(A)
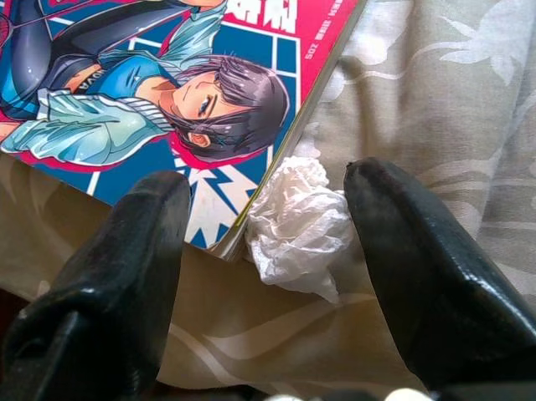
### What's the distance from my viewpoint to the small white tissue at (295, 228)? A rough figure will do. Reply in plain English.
10 centimetres or so.

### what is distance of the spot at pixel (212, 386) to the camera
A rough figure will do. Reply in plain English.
The camera is 13 centimetres from the spot at pixel (212, 386).

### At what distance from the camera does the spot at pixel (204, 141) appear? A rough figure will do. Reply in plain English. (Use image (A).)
Somewhere near 13 centimetres.

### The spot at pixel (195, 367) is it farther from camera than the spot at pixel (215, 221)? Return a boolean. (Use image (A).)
true

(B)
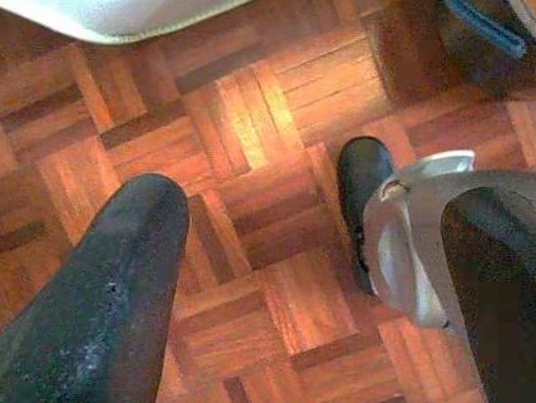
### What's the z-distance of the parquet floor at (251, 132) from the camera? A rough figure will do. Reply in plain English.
Maybe 65 centimetres.

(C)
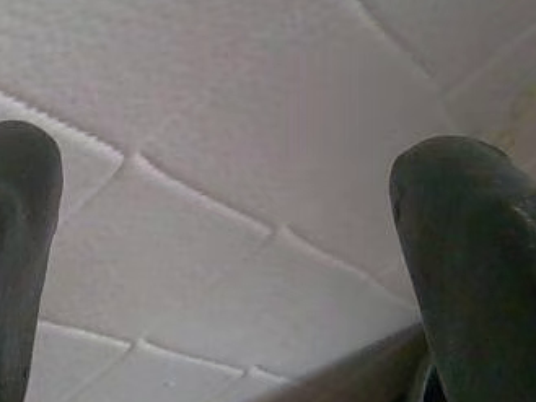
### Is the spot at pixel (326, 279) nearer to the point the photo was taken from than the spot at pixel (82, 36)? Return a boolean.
false

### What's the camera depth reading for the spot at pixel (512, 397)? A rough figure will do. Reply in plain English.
It's roughly 8 centimetres from the lens.

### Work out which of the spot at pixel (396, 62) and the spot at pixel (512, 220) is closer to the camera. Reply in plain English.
The spot at pixel (512, 220) is in front.

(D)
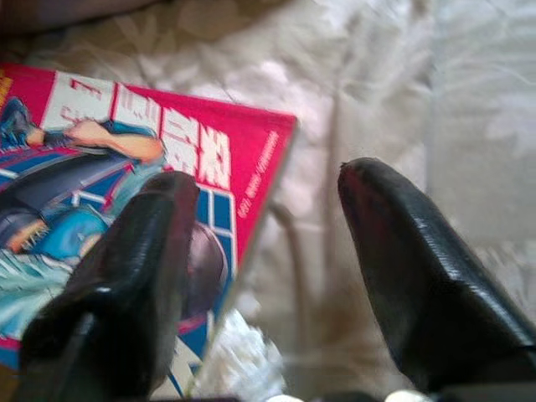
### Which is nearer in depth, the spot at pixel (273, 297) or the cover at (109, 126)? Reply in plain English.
The spot at pixel (273, 297) is in front.

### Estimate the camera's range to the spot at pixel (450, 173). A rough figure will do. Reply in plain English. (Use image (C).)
Depth: 9 centimetres.

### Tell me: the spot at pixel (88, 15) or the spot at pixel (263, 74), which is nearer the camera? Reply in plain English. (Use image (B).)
It's the spot at pixel (88, 15).

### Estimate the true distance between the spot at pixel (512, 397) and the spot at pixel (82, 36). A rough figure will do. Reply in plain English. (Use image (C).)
Best guess: 20 centimetres.

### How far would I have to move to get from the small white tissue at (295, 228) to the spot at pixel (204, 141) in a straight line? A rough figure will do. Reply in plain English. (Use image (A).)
Close to 5 centimetres.

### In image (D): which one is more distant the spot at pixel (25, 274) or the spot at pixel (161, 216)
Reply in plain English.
I think the spot at pixel (25, 274).

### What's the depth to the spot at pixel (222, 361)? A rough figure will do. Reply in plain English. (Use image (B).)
That's 70 centimetres.

